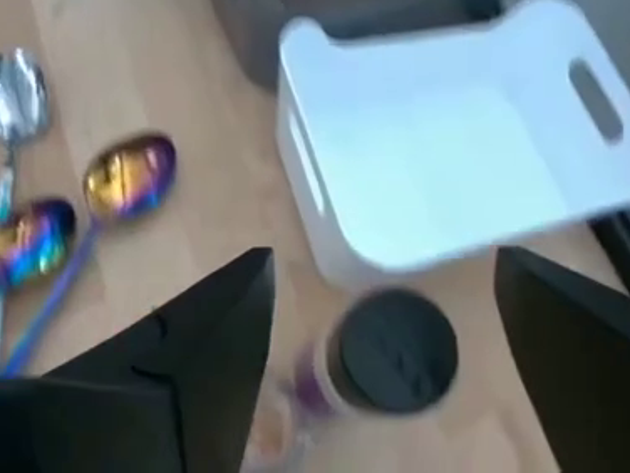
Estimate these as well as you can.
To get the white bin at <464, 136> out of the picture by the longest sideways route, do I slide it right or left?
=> Left
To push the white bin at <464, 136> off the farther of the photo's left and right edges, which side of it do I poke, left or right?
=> Right
